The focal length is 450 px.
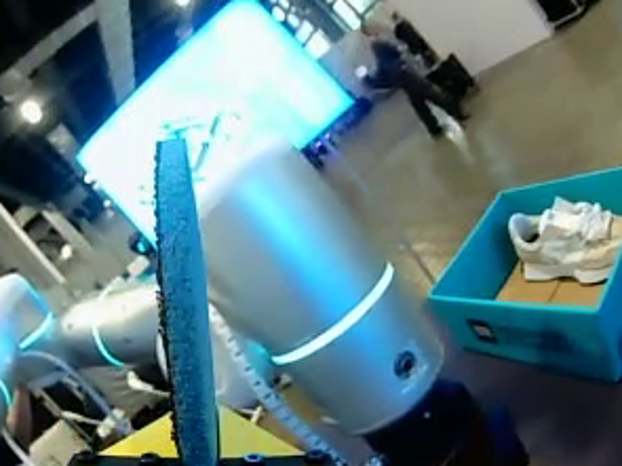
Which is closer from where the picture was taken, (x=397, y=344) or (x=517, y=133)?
(x=397, y=344)

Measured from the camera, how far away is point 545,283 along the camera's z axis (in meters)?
0.767

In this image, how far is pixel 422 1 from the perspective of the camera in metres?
5.588

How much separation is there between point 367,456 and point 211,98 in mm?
1434

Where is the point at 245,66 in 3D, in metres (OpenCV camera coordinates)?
(-0.237, -0.664, 1.671)

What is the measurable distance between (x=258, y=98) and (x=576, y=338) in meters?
1.480

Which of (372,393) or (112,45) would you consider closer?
(372,393)

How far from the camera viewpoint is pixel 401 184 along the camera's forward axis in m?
4.696

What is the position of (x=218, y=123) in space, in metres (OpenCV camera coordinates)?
(-0.361, -0.443, 1.720)

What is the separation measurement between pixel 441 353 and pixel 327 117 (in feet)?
5.110

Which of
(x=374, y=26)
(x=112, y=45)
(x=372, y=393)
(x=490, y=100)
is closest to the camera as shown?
(x=372, y=393)

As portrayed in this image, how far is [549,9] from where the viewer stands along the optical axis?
15.126 feet

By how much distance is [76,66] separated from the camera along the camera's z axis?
6075 millimetres

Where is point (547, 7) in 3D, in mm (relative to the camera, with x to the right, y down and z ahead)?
(3215, -2811, 4606)

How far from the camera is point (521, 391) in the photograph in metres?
0.618

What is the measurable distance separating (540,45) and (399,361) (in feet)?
19.275

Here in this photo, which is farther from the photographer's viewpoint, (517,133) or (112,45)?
(112,45)

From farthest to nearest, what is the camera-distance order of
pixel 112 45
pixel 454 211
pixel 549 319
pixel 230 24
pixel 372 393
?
pixel 112 45 → pixel 454 211 → pixel 230 24 → pixel 549 319 → pixel 372 393

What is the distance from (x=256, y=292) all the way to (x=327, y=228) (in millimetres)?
56

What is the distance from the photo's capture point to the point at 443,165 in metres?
4.246

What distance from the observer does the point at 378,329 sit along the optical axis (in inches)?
10.13

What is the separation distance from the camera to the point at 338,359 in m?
0.253

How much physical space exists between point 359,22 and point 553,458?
7.365m
